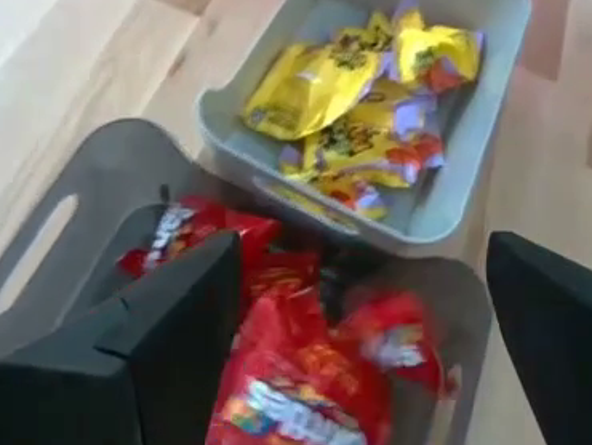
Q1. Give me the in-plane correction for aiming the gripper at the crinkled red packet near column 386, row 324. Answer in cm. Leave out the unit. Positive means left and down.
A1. [-1.8, +8.8]

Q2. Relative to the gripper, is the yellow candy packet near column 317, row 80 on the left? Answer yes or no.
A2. yes

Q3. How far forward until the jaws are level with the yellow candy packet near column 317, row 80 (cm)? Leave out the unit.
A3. 22.4

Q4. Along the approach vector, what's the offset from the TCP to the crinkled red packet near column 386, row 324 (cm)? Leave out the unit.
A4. 9.6

